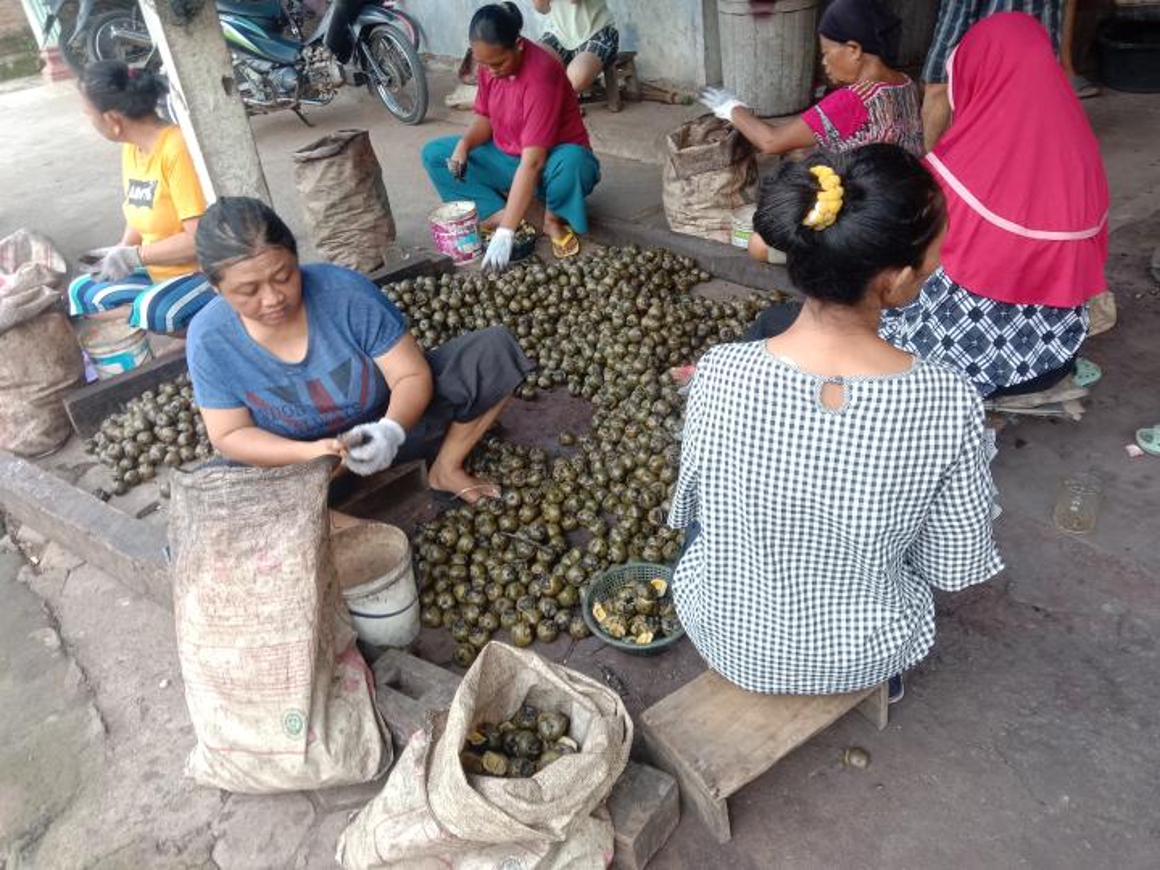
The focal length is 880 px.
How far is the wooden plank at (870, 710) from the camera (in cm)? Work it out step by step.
Endpoints: (881, 684), (881, 731)
Actual span ~ 13.0 cm
Apparent span = 731 - 684 = 47 px
Depth = focal length * actual span / apparent span = 880 * 13.0 / 47 = 243.4 cm
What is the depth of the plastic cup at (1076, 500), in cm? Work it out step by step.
Endpoints: (1079, 473), (1079, 535)
Actual span ~ 21.5 cm
Apparent span = 535 - 473 = 62 px
Depth = focal length * actual span / apparent span = 880 * 21.5 / 62 = 305.2 cm
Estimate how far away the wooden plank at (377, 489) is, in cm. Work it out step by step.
Endpoints: (330, 501), (425, 484)
Actual span ~ 39.1 cm
Apparent span = sqrt((425 - 330)**2 + (501 - 484)**2) = 97 px
Depth = focal length * actual span / apparent span = 880 * 39.1 / 97 = 354.7 cm
